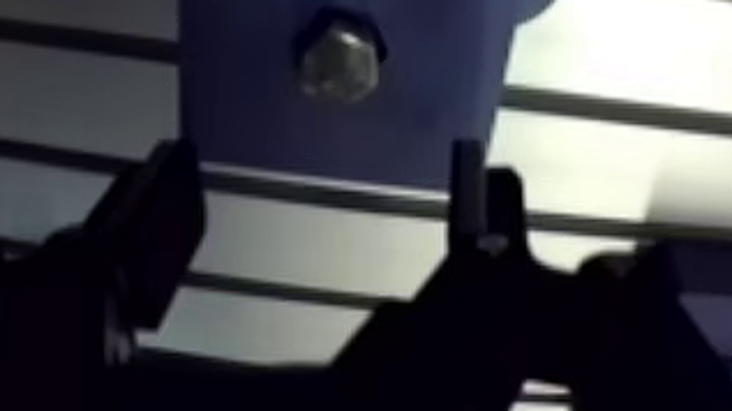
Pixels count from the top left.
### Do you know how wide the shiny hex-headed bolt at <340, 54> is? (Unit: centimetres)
1.8 centimetres.

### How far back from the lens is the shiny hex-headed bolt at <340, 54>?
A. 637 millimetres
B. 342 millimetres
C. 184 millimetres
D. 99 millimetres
C

